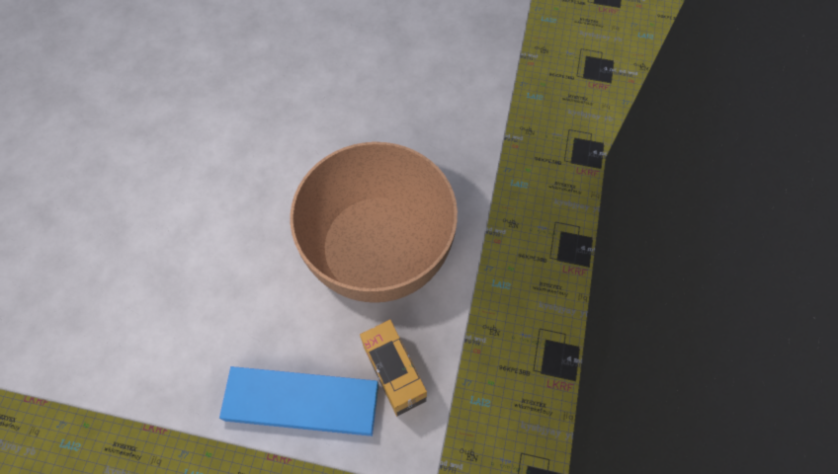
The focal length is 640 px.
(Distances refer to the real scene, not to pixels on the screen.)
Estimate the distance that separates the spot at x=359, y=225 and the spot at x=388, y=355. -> About 0.261 meters.
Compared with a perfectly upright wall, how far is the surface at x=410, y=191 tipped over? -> About 24°.
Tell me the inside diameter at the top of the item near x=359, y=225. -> About 0.243 meters.
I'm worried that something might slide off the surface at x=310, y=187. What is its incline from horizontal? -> About 86°.
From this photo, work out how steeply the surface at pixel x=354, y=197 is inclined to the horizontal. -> About 59°.
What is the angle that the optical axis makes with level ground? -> About 65°.
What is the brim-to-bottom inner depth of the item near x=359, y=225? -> About 0.123 meters.
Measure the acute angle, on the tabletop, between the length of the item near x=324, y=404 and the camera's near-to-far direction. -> About 84°.
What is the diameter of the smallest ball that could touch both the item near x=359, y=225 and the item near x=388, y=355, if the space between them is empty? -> About 0.031 meters.
